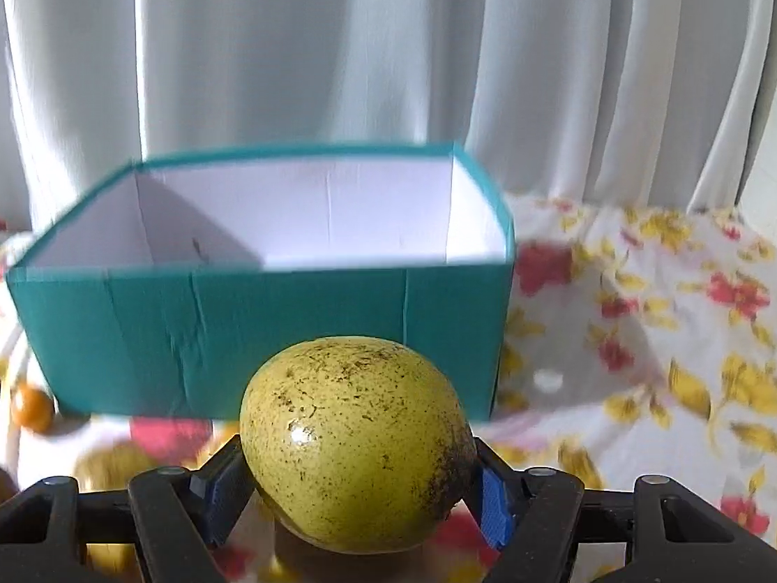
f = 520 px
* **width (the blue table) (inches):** Not visible
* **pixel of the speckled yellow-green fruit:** 356,445
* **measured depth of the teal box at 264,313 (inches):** 9.7
